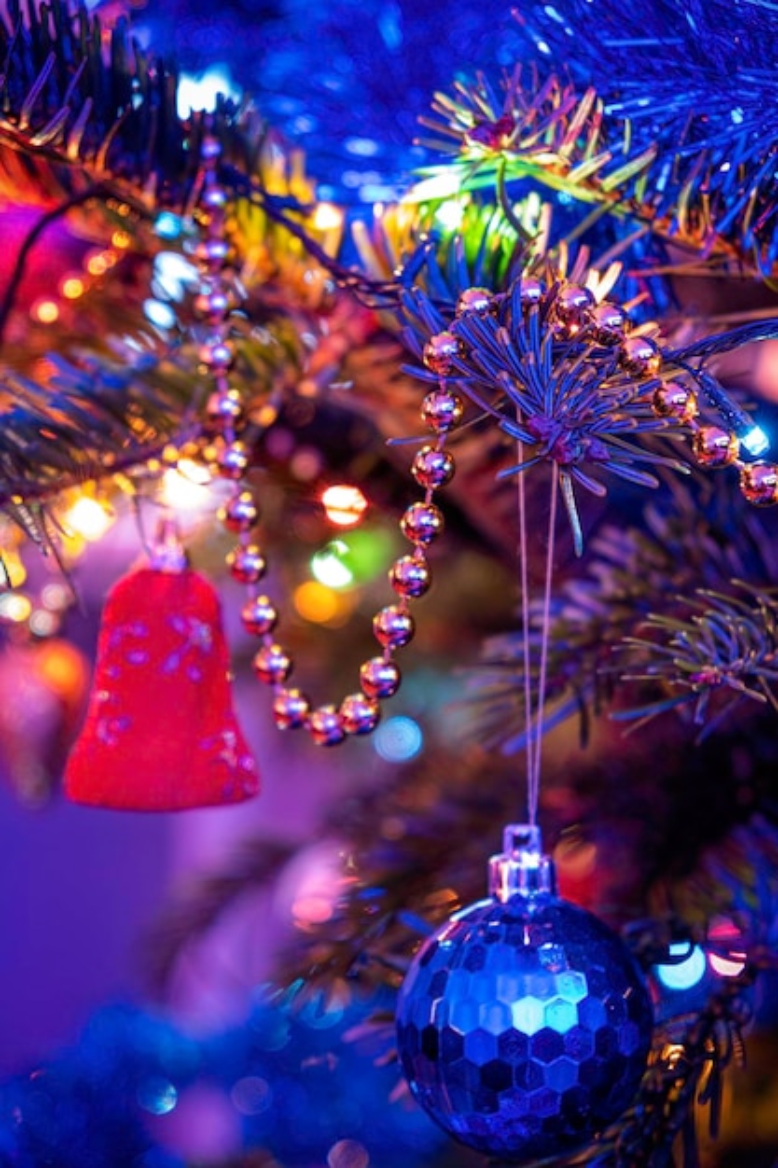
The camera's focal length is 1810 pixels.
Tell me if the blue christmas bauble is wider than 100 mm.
no
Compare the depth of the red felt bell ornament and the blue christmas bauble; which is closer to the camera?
the blue christmas bauble
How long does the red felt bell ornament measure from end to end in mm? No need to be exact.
69 mm
